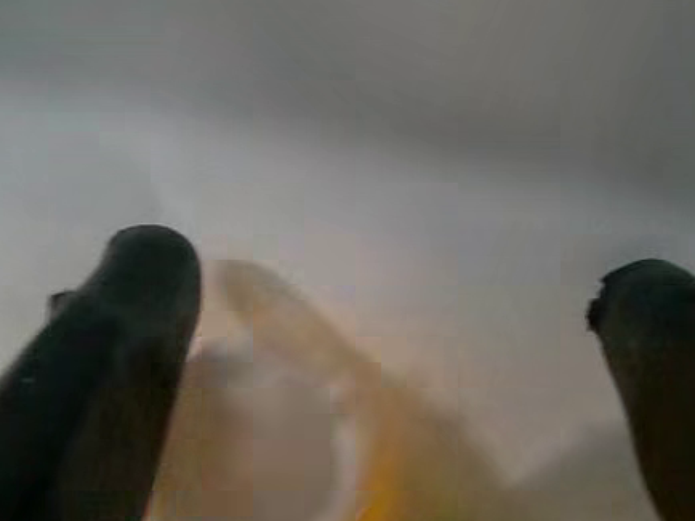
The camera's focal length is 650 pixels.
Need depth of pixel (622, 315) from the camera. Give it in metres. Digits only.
0.090
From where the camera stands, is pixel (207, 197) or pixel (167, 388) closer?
pixel (167, 388)
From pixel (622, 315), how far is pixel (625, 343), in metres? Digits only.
0.004
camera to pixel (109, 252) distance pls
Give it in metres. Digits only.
0.091
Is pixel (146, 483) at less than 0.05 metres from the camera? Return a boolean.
False
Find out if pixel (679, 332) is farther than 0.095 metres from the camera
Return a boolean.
False
